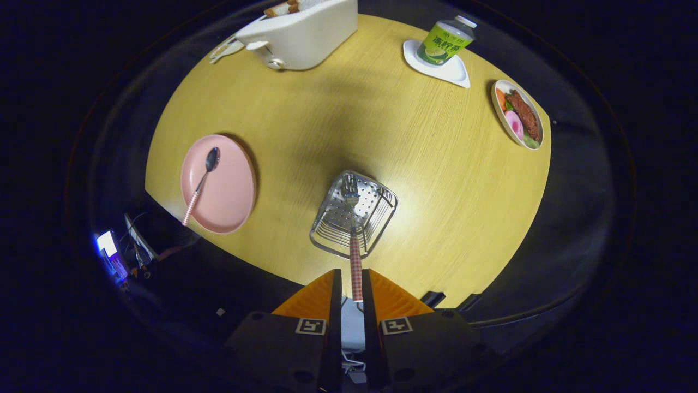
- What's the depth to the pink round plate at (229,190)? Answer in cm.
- approx. 27.5 cm
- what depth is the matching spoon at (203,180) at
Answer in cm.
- approx. 26.9 cm
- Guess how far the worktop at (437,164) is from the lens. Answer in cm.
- approx. 26.0 cm
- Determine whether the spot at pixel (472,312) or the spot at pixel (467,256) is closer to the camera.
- the spot at pixel (467,256)
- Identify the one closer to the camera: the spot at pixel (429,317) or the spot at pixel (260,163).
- the spot at pixel (429,317)
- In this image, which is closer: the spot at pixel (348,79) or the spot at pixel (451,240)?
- the spot at pixel (348,79)
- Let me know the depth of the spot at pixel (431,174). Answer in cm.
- approx. 26.6 cm
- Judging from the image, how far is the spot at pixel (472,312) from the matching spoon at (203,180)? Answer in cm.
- approx. 83.9 cm
